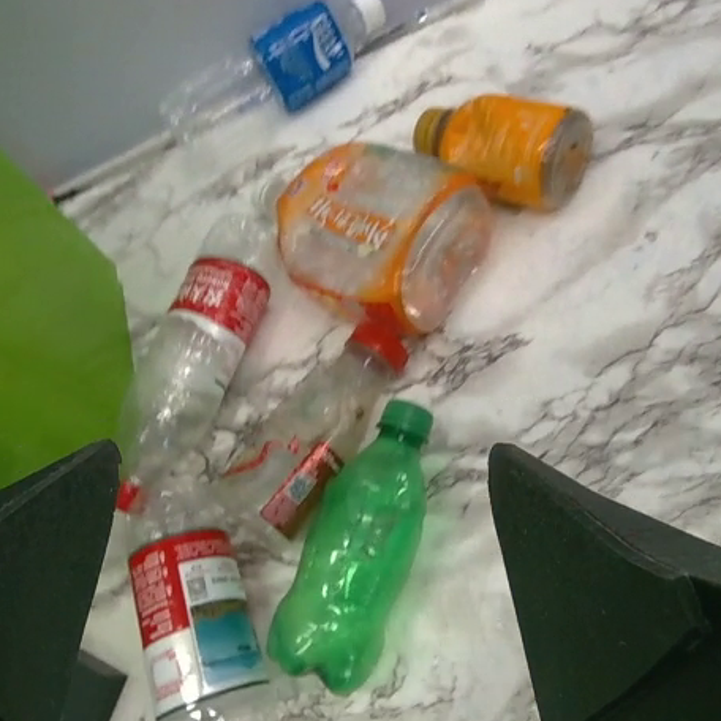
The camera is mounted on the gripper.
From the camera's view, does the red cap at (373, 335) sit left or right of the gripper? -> right
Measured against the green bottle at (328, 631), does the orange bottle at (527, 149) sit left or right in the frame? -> right
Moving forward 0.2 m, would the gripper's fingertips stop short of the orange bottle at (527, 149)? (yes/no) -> yes
